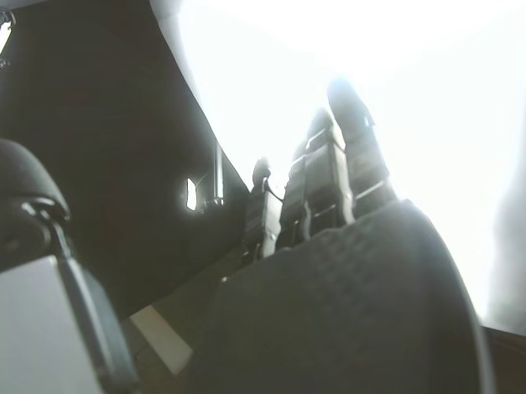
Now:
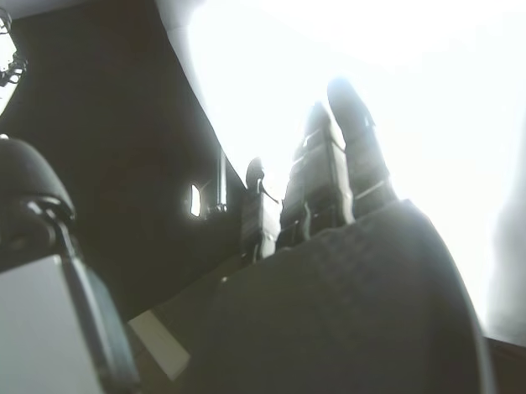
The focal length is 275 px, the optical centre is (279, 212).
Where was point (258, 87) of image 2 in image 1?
[253, 77]
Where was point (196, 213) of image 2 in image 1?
[193, 207]
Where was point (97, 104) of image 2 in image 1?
[89, 98]
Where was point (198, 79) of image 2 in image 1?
[191, 70]
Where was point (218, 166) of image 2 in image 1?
[214, 159]
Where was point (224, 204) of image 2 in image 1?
[221, 198]
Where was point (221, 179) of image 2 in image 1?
[217, 173]
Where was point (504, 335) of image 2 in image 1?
[505, 324]
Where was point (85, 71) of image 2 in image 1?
[76, 64]
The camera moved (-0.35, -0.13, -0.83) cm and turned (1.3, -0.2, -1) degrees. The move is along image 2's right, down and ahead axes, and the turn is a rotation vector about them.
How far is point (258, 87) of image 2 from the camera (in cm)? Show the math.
Same point in image 1: (253, 77)
Lens distortion: small
Corrected for the turn = (253, 77) rotated by (-1.3, 0.2, 1) degrees = (257, 84)
Shift in y = 84 − 87 = -3 px, too small to triangulate
Depth by eye ≈ 50.9 cm
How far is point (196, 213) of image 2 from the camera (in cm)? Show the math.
Same point in image 1: (193, 207)
Lens distortion: small
Corrected for the turn = (193, 207) rotated by (-1.3, 0.2, 1) degrees = (194, 212)
Shift in x = 194 − 196 = -2 px, too small to triangulate
Depth by eye ≈ 62.2 cm
